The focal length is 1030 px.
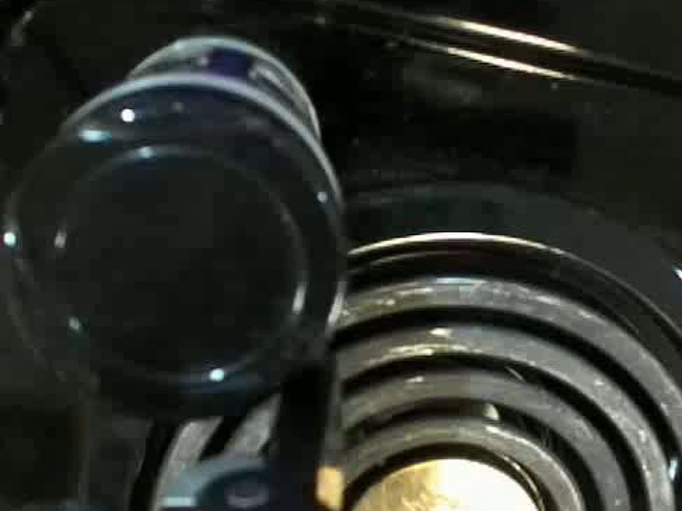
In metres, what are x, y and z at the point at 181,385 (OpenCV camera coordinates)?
(-0.021, 0.017, 0.138)

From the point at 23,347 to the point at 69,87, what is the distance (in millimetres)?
62

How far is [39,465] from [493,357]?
11.4 centimetres

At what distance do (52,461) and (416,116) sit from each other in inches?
4.80

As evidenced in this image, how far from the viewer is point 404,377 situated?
248mm

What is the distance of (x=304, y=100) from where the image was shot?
0.717ft

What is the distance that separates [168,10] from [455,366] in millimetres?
106

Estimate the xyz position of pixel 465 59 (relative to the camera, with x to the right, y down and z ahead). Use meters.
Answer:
(0.029, -0.045, 0.238)

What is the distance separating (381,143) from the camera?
0.797ft

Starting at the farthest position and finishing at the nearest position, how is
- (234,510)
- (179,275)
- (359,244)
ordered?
(359,244), (179,275), (234,510)

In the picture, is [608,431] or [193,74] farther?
[608,431]

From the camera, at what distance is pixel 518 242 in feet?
0.811

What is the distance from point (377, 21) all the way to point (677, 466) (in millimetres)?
136

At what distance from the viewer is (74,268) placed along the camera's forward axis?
133 mm

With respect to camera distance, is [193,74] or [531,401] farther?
[531,401]

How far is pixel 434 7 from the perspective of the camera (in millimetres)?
232

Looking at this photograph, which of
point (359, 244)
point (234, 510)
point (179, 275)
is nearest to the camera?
point (234, 510)

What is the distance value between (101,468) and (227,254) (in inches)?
5.50

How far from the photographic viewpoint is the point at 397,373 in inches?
9.77

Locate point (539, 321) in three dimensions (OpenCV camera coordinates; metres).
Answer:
(0.049, 0.016, 0.247)

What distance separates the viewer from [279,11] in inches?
9.15

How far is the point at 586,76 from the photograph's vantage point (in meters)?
0.241
